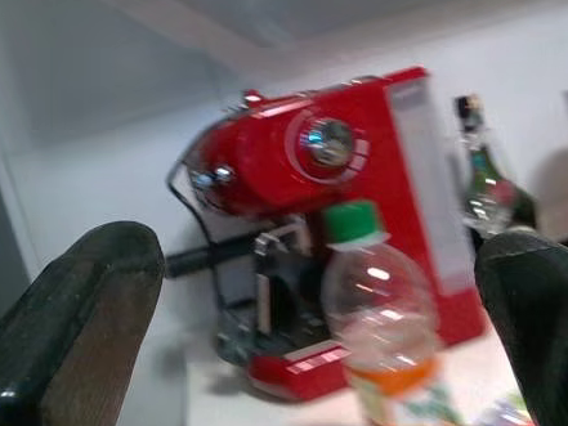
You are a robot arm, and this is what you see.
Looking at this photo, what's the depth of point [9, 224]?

Maybe 23.7 in.

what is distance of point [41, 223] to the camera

Its depth is about 24.1 in.

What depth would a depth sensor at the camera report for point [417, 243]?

19.5 in.

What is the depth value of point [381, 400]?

About 10.6 in from the camera.

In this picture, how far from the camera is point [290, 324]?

It's 21.7 in away.

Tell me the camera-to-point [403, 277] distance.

It's roughly 10.9 in from the lens.

